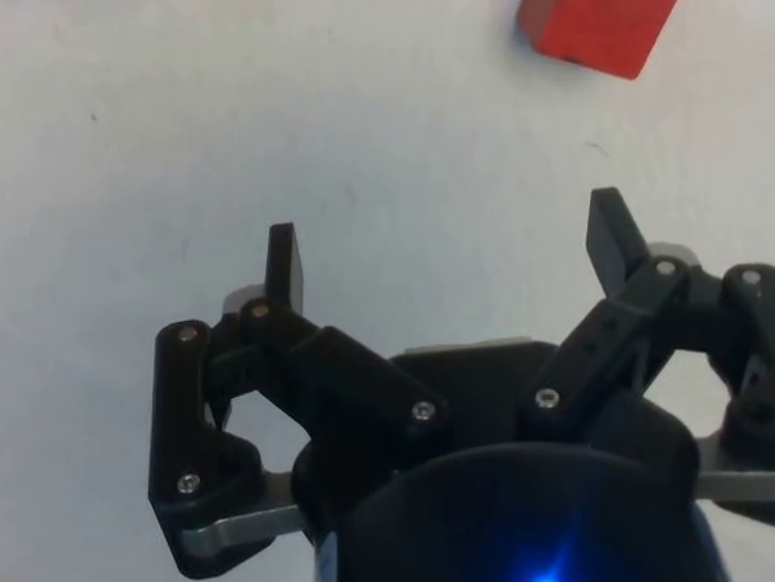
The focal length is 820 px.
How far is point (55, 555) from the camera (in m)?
0.639
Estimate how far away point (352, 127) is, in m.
0.427
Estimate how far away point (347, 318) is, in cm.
50.3
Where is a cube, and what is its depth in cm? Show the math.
Location: (596, 31)
Opposite edges: (526, 40), (656, 40)
Apparent span = 656 - 526 = 130 px
Actual span ~ 5.3 cm
Distance = focal length * actual span / apparent span = 820 * 5.3 / 130 = 33.4 cm
